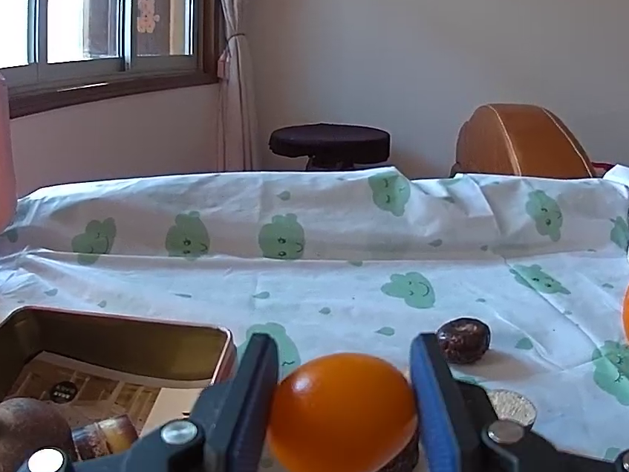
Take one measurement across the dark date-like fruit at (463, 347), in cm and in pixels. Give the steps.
True size: about 3.1 cm
Edge pixels: (463, 317), (463, 365)
Apparent size = 365 - 317 = 48 px
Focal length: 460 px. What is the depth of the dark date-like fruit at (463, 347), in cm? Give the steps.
Distance from the camera = focal length * true size / apparent size = 460 * 3.1 / 48 = 29.7 cm
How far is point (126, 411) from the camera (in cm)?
22.1
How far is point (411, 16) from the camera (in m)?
2.292
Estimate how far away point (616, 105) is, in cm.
221.2
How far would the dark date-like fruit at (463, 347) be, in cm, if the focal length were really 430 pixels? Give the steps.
Distance from the camera = focal length * true size / apparent size = 430 * 3.1 / 48 = 27.8 cm
